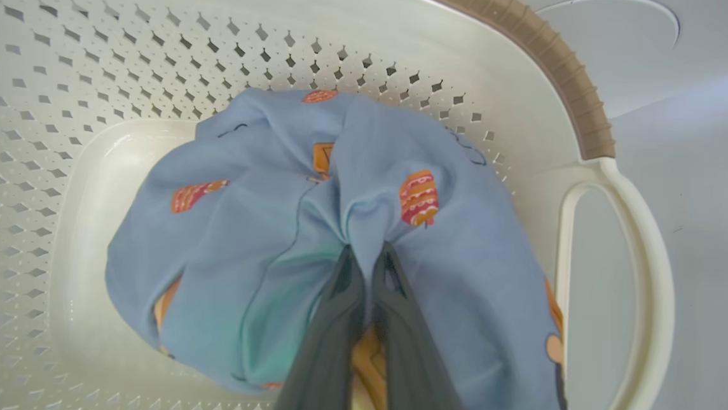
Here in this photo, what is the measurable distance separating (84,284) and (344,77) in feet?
0.679

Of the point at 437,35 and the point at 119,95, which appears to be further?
the point at 119,95

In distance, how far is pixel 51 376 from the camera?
17.9cm

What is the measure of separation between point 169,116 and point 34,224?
97mm

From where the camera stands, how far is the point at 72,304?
197 mm

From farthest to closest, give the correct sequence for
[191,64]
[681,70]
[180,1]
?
1. [681,70]
2. [191,64]
3. [180,1]

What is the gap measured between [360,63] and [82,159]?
18.5 cm

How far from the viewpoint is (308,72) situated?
6.04 inches

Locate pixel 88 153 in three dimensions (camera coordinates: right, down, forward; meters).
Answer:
(-0.172, -0.032, 0.197)

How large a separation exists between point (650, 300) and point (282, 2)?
0.542 ft

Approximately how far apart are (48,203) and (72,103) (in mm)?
64

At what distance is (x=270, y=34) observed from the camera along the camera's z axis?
13.2cm

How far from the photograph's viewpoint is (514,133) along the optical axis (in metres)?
0.138

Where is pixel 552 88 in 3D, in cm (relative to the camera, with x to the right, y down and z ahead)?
(7.3, -4.5, 11.7)

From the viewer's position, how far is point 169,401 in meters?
0.194

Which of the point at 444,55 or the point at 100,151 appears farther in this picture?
the point at 100,151

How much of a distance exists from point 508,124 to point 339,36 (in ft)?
0.274

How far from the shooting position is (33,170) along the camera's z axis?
0.568 feet

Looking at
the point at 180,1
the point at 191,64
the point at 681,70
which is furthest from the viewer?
the point at 681,70

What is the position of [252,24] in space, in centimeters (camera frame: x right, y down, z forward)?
(-4.6, -7.4, 12.7)

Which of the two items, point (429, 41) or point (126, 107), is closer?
point (429, 41)

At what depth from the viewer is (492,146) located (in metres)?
0.151

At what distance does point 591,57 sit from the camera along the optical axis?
0.187 m
